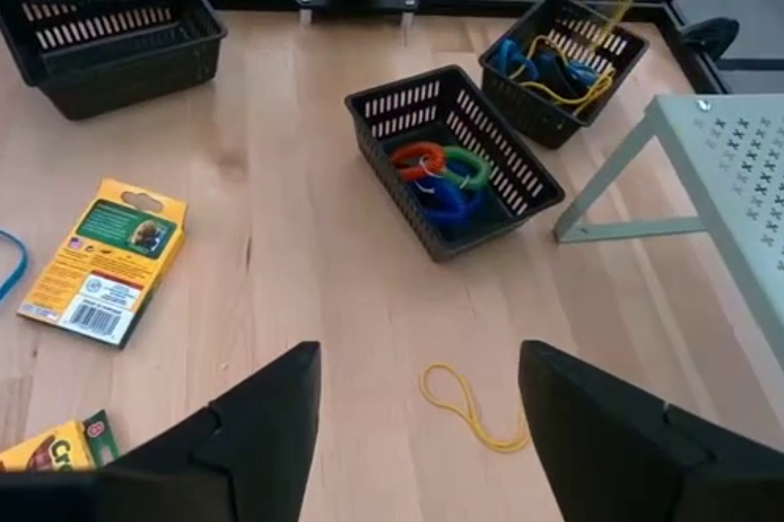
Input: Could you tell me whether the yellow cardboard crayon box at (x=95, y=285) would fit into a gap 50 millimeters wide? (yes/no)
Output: No
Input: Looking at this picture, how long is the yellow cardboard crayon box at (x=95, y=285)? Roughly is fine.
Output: Approx. 112 millimeters
